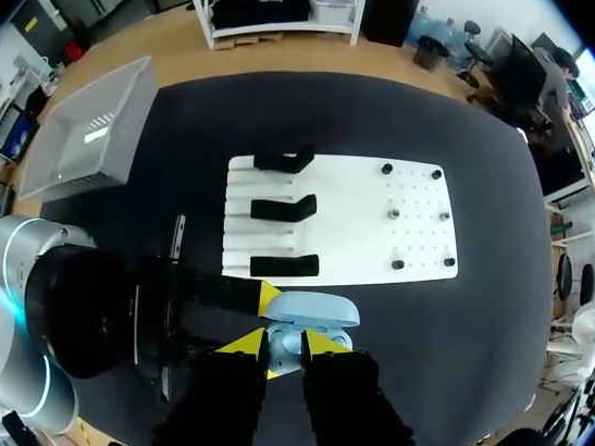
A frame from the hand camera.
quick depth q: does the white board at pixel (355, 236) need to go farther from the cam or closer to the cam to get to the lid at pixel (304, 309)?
closer

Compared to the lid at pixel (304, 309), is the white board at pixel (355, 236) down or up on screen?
up

